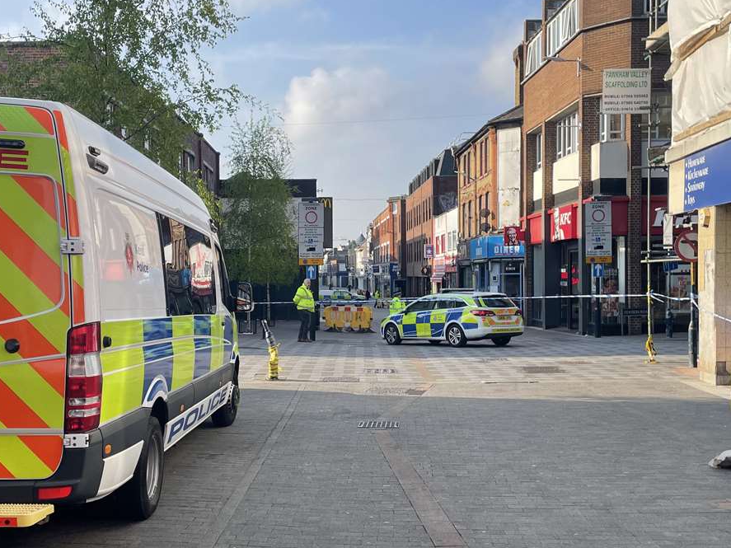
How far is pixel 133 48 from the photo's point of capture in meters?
15.5

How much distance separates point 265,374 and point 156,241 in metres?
10.8

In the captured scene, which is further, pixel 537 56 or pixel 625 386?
pixel 537 56

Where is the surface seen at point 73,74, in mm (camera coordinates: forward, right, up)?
(14967, -5049, 3448)

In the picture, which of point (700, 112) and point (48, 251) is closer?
point (48, 251)

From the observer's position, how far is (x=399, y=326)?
26778mm

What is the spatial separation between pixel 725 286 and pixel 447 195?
52839 mm

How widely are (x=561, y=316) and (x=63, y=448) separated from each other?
2962 cm

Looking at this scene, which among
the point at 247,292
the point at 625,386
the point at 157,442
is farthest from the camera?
the point at 625,386

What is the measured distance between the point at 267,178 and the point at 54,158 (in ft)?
105

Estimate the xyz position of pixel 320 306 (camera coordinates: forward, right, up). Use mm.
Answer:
(37548, -1972, -1427)

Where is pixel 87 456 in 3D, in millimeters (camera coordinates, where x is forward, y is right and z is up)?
(4728, -1541, -1010)

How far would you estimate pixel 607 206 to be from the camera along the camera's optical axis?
92.5 feet

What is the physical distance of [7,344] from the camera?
4651 millimetres

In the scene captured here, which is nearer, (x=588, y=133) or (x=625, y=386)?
(x=625, y=386)

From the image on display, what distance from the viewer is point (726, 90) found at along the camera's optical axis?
14034mm

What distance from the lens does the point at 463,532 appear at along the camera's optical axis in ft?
19.6

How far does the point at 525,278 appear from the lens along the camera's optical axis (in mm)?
36665

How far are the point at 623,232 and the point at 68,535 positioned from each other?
25022mm

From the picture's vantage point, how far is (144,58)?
15640mm

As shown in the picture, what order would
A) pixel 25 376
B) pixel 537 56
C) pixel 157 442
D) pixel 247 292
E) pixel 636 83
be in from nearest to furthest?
pixel 25 376, pixel 157 442, pixel 247 292, pixel 636 83, pixel 537 56

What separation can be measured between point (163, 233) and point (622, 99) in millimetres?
20569

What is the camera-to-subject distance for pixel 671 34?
16635 millimetres
